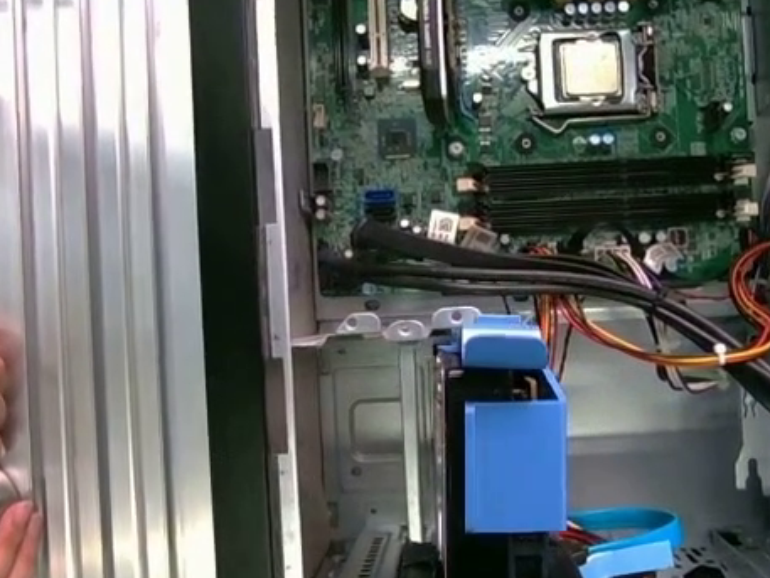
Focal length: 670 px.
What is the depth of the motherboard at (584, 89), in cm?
37.3
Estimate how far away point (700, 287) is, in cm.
36.6
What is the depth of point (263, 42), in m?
0.221
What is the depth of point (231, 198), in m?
0.214
